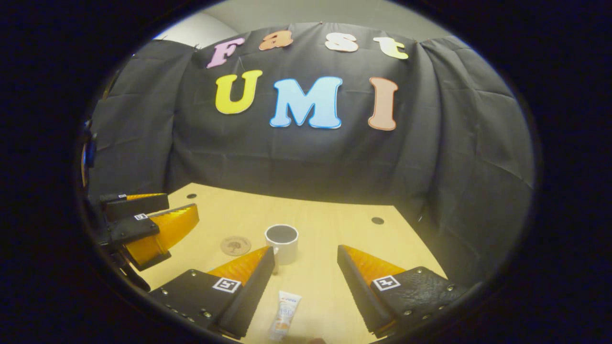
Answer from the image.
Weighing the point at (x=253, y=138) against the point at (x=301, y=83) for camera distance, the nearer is the point at (x=301, y=83).
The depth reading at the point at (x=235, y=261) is 3.9in.
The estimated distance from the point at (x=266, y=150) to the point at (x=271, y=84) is 14.2in.
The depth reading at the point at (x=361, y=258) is 4.3in.
